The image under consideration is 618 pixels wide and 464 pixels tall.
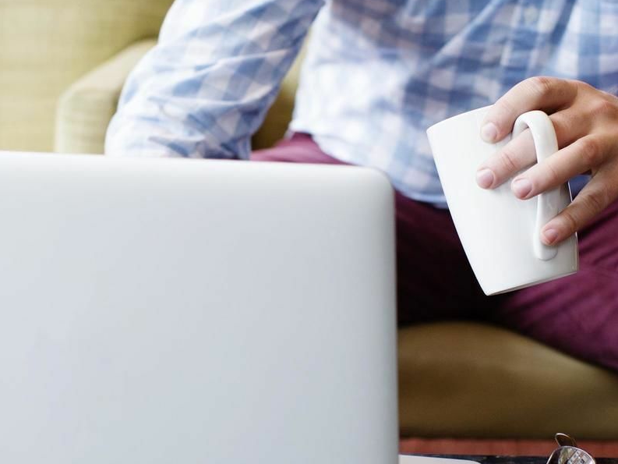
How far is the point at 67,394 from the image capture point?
2.50 feet

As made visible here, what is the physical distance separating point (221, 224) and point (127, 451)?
13cm

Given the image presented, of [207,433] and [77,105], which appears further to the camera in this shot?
[77,105]

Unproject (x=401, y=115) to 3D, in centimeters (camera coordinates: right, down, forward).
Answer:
(9, -11, 147)

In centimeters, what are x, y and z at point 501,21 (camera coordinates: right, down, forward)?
(18, -20, 142)

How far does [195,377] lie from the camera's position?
0.74m

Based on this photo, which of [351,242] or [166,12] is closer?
[351,242]

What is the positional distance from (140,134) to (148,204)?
60 centimetres

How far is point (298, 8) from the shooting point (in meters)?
1.38

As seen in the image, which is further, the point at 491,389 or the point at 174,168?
the point at 491,389

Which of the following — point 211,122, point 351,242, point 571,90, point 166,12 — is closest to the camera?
point 351,242

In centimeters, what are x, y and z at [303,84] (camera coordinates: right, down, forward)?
(-1, -16, 159)

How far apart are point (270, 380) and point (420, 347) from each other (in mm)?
697

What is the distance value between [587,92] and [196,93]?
489mm

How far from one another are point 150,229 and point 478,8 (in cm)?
77

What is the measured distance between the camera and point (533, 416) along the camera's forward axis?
142cm

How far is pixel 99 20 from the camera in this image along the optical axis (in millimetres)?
1859

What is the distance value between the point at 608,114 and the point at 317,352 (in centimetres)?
33

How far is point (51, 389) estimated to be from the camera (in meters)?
0.76

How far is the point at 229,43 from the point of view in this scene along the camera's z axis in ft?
4.48

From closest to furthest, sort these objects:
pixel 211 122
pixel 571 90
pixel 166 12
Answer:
pixel 571 90
pixel 211 122
pixel 166 12

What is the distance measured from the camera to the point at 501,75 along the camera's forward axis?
145cm

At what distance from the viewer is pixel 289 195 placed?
2.30 ft
